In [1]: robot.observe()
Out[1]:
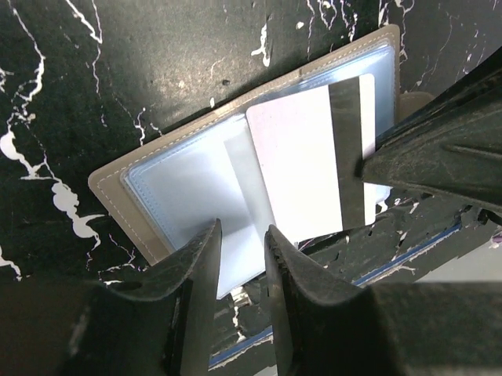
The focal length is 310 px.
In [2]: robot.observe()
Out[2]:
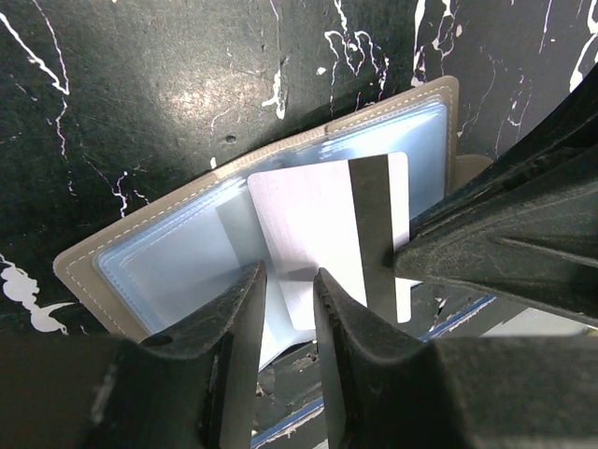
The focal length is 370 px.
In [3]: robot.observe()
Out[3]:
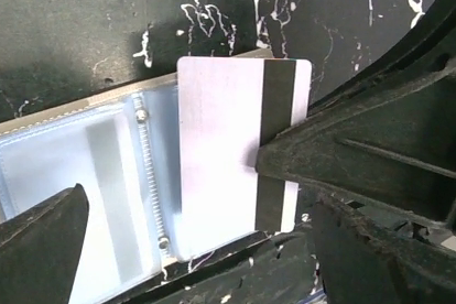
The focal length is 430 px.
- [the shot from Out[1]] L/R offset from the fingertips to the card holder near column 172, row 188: Left: 29 mm.
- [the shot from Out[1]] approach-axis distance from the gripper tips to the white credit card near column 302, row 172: 20 mm.
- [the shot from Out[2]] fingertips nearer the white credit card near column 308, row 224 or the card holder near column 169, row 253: The white credit card.
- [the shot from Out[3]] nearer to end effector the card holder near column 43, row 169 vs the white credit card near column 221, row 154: The white credit card.
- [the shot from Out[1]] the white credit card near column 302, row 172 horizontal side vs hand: Right.
